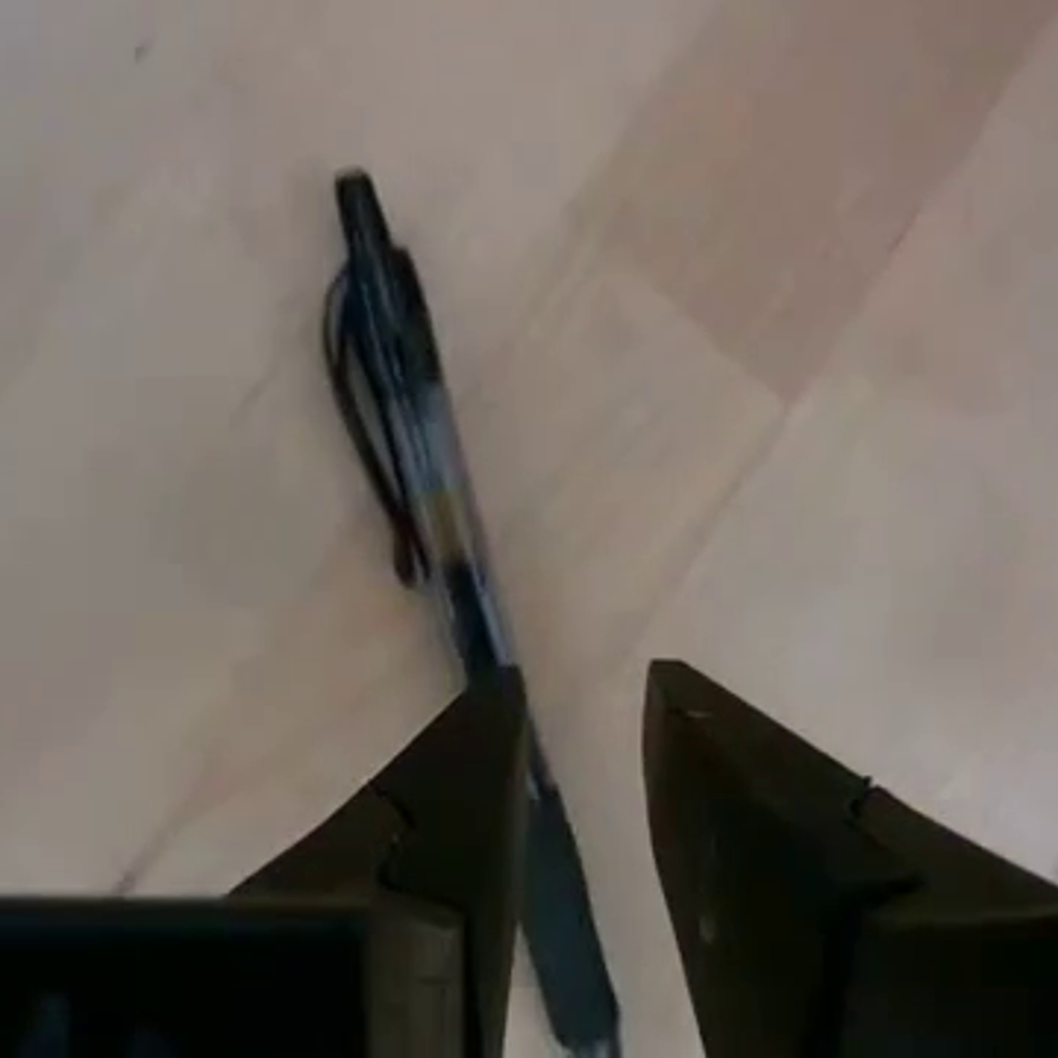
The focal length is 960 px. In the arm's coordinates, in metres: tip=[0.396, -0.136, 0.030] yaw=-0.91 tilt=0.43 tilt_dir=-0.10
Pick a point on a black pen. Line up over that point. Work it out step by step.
Black pen: pixel (377, 327)
Going straight down, the gripper lands at: (470, 656)
Offset right in the image: about -0.016 m
Offset up in the image: about 0.046 m
Image right, in the arm's axes = (cos(yaw), sin(yaw)) = (cos(-0.91), sin(-0.91)) = (0.614, -0.790)
Image up, in the arm's axes = (-sin(yaw), cos(yaw)) = (0.790, 0.614)
Move = offset right * image right + offset up * image up = -0.016 * (0.614, -0.790) + 0.046 * (0.790, 0.614) = (0.027, 0.041) m
Target = tip + move = (0.396, -0.136) + (0.027, 0.041) = (0.423, -0.095) m
Distance to move = sqrt(0.027^2 + 0.041^2) = 0.049 m
Lined up already (within 0.02 m)? 0.049 >= 0.02, so no
